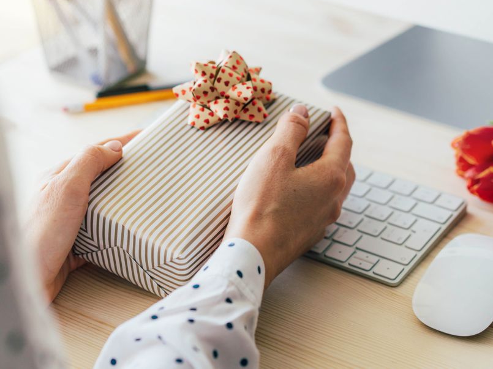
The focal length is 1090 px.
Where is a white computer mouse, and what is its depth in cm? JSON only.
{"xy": [469, 284], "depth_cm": 80.0}
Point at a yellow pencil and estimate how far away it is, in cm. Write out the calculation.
Position in the image: (120, 101)
Edges: (63, 109), (173, 93)
Apparent size = sqrt((173 - 63)^2 + (109 - 93)^2) = 111 px
True size: about 10.7 cm
Depth = focal length * true size / apparent size = 1090 * 10.7 / 111 = 105.1 cm
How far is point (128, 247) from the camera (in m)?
0.776
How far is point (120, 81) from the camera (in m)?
1.090
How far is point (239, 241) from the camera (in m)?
0.751
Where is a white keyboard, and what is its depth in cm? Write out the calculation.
Position in the image: (386, 227)
Edges: (308, 256), (460, 197)
Apparent size = sqrt((460 - 308)^2 + (256 - 197)^2) = 163 px
True size: about 13.0 cm
Depth = focal length * true size / apparent size = 1090 * 13.0 / 163 = 86.9 cm
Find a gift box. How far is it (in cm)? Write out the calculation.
Position in the image: (177, 194)
Edges: (89, 260), (296, 101)
Apparent size = sqrt((296 - 89)^2 + (260 - 101)^2) = 261 px
True size: about 19.1 cm
Depth = focal length * true size / apparent size = 1090 * 19.1 / 261 = 79.8 cm
